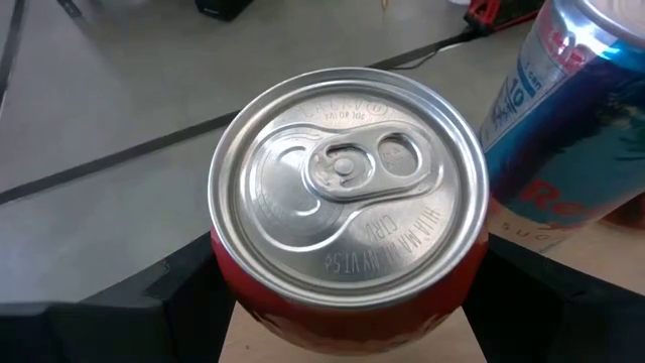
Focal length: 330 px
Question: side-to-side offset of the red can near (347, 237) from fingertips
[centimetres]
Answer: 0.5 cm left or so.

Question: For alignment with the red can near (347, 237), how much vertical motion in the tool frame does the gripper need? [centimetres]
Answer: 2.3 cm up in the wrist view.

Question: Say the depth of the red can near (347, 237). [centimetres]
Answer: About 6.4 cm.

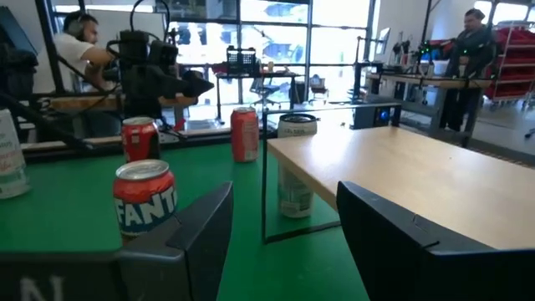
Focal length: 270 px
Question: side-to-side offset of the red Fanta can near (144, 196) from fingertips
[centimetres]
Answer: 14.2 cm left or so.

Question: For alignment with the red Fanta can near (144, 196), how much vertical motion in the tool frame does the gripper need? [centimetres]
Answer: 9.3 cm down in the wrist view.

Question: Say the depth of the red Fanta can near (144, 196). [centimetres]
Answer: About 29.0 cm.

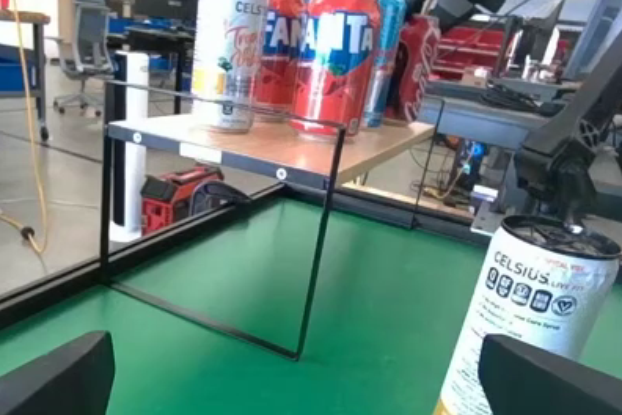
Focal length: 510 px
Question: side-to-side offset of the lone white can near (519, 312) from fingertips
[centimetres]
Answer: 11.5 cm right or so.

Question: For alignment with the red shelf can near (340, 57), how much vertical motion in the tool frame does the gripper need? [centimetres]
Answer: 7.5 cm up in the wrist view.

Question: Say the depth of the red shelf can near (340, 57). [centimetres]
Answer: About 43.3 cm.

